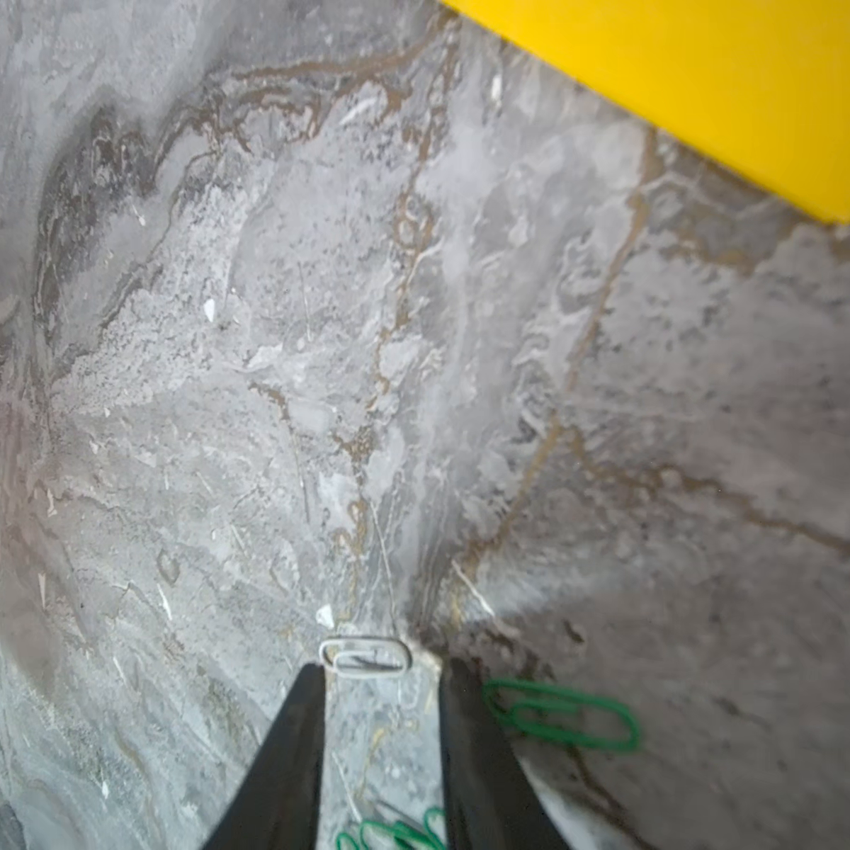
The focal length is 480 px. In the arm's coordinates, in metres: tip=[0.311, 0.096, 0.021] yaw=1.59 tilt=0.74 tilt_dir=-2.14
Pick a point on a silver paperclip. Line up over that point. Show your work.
Silver paperclip: at (364, 654)
Spot straight below the gripper: (420, 663)
Error right in the picture ≈ -0.016 m
Error up in the picture ≈ -0.004 m
Picture right, in the arm's axes = (cos(yaw), sin(yaw)) = (cos(1.59), sin(1.59)) = (-0.019, 1.000)
Picture up, in the arm's axes = (-sin(yaw), cos(yaw)) = (-1.000, -0.019)
Move = error right · picture right + error up · picture up = -0.016 · (-0.019, 1.000) + (-0.004) · (-1.000, -0.019) = (0.004, -0.016) m
Target = tip + move = (0.311, 0.096) + (0.004, -0.016) = (0.315, 0.080) m
Distance to move = √(0.004² + (-0.016)²) = 0.016 m
Lined up already (within 0.02 m)? 0.016 < 0.02, so yes
